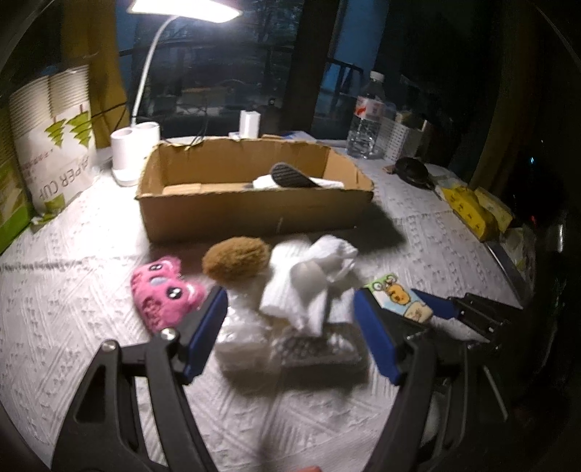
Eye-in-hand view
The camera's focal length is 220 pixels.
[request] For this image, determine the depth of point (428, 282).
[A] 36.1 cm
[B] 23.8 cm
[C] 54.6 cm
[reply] B
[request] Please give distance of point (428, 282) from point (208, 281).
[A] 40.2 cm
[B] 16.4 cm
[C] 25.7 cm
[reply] C
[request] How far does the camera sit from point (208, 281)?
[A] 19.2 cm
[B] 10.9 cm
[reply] A
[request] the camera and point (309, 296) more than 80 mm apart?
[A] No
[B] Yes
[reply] B
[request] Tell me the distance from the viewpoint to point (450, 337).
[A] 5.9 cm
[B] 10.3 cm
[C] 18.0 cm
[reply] C
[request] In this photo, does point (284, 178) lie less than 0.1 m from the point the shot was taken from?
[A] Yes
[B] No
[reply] B
